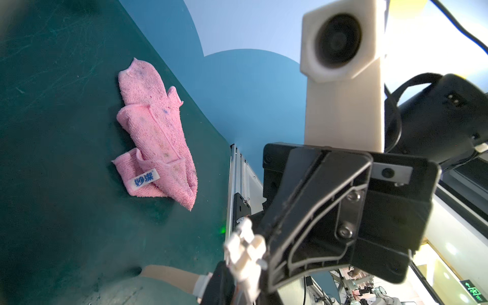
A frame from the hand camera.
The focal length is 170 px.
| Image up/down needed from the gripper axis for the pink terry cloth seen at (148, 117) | Up |
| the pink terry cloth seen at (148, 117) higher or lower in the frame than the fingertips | Higher |
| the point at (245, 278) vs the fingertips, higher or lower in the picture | Lower |
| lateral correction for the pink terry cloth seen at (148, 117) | Left |
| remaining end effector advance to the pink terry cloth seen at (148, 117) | 0.185 m |
